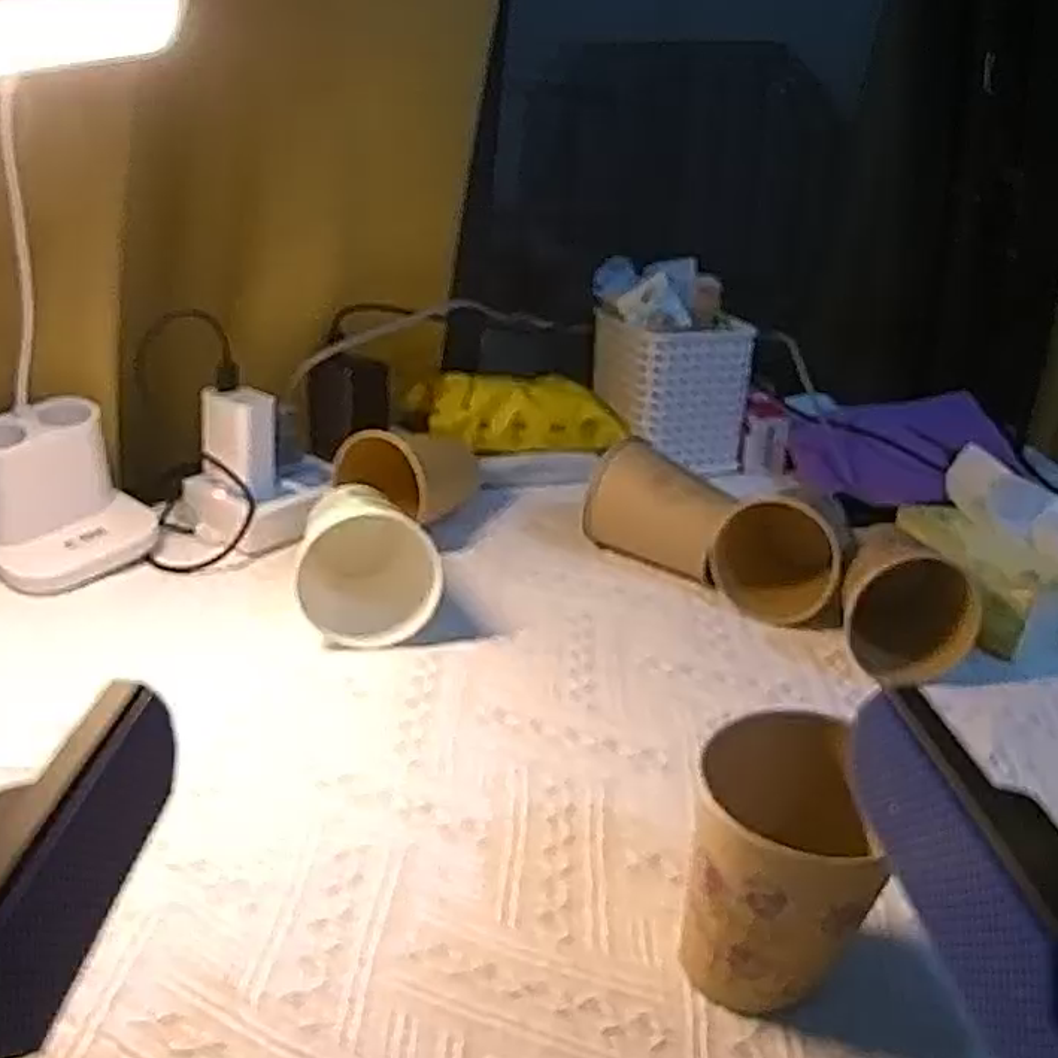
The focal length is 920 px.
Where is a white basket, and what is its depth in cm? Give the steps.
Location: (673, 384)
Edges: (595, 389), (746, 397)
Apparent size = √((746 - 595)² + (397 - 389)²) = 151 px
True size ≈ 11.6 cm
Depth = focal length · true size / apparent size = 920 · 11.6 / 151 = 70.7 cm
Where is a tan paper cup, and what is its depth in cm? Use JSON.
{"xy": [790, 876], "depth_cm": 21.7}
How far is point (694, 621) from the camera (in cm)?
49.1
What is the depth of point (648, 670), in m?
0.444
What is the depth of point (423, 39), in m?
0.537
